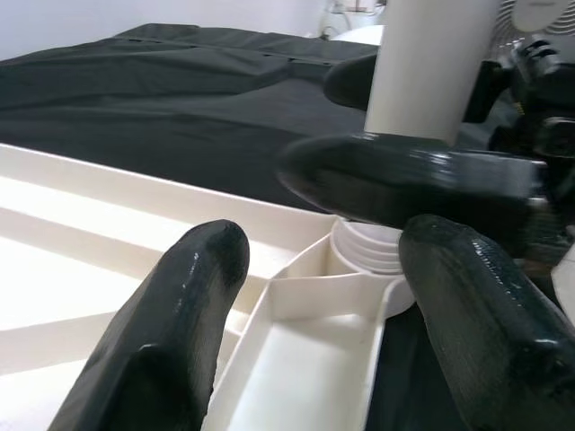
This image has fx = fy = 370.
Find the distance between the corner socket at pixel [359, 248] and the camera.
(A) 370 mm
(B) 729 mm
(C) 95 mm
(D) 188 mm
(D)
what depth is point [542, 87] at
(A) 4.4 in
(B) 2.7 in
(A)
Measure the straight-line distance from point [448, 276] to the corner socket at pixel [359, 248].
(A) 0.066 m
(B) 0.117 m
(B)
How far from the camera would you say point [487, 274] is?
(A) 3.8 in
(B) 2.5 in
(B)
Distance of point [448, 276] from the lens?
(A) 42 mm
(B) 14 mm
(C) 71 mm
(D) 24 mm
(C)
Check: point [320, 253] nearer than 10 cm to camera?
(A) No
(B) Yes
(A)
